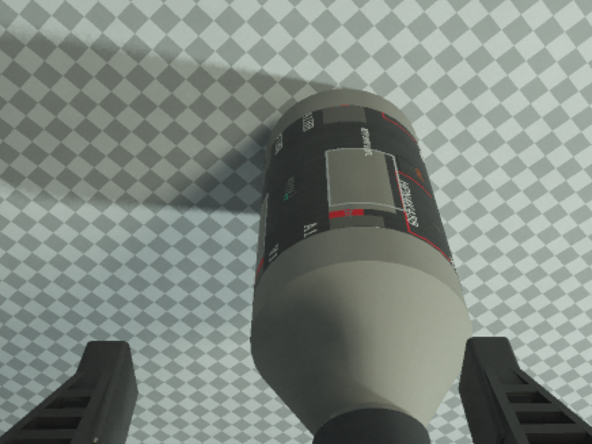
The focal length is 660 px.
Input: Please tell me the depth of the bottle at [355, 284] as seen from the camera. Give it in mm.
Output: 174 mm
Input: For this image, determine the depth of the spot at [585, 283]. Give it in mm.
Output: 323 mm
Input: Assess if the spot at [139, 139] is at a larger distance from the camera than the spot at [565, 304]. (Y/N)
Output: N
